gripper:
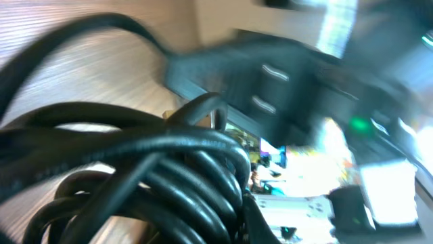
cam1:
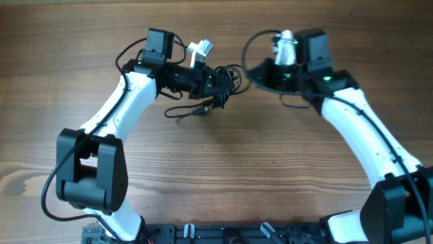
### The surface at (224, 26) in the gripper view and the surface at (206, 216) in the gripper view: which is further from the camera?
the surface at (224, 26) in the gripper view

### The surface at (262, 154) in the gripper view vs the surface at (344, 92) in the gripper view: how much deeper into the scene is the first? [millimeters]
2491 mm

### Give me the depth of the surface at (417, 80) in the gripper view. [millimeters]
187 mm

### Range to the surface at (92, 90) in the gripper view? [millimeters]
303 mm

